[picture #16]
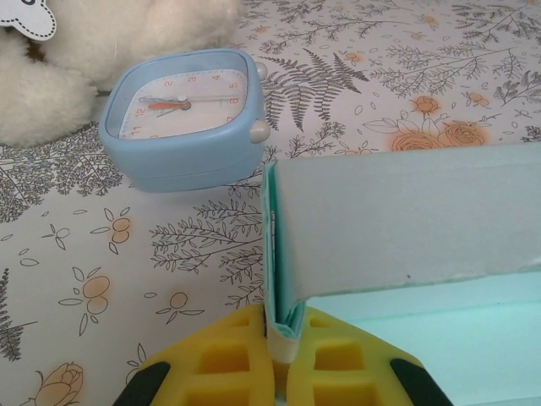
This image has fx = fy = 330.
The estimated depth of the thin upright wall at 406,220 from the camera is 6.5 cm.
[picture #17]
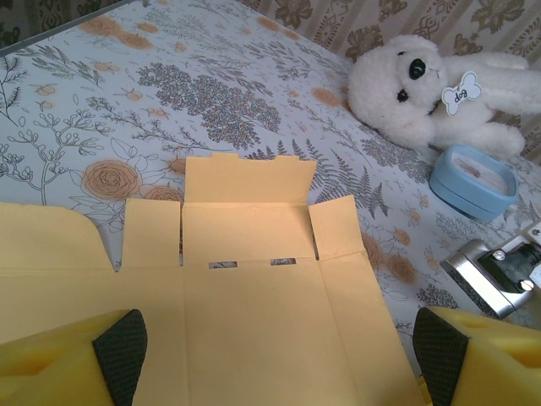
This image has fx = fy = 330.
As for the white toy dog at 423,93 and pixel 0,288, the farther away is the white toy dog at 423,93.
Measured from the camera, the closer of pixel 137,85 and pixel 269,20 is pixel 137,85.
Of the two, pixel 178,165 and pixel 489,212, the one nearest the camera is pixel 178,165.
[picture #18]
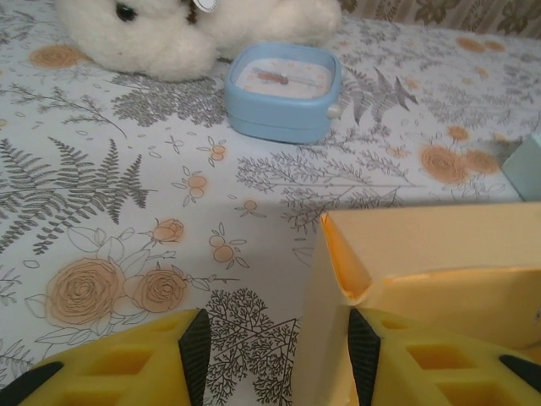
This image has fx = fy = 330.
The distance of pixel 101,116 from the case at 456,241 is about 26.8 cm.
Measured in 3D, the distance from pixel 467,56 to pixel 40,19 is 50.0 cm.
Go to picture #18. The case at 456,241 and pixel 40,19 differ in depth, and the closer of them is the case at 456,241.
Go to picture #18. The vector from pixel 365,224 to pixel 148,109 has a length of 23.1 cm.
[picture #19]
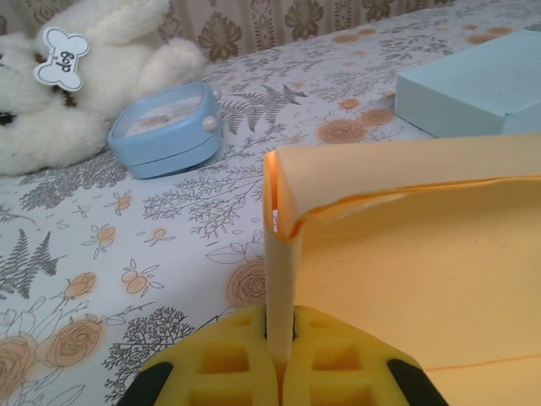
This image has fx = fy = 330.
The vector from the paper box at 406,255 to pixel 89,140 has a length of 30.1 cm.
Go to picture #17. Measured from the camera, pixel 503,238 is 39.8 cm away.
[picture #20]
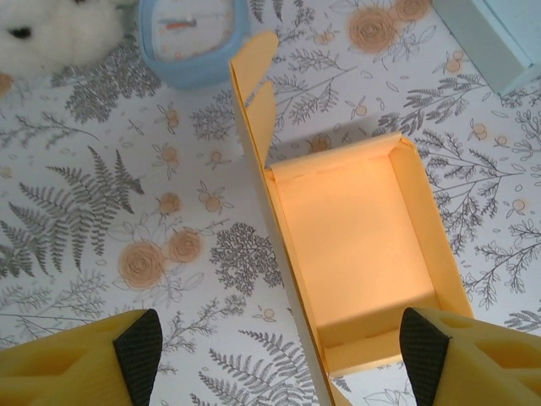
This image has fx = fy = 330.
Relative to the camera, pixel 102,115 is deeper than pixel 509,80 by 4.7 cm.
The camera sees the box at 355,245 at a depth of 26.8 cm.
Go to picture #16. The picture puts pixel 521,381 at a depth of 14.3 cm.
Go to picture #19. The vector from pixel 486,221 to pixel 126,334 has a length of 18.0 cm.
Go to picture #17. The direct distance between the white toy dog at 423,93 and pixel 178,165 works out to 28.9 cm.
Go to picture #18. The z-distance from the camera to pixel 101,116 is 26.5 cm.
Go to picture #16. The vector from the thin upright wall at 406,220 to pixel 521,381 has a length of 13.5 cm.
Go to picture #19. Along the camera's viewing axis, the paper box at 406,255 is 10.9 cm out.
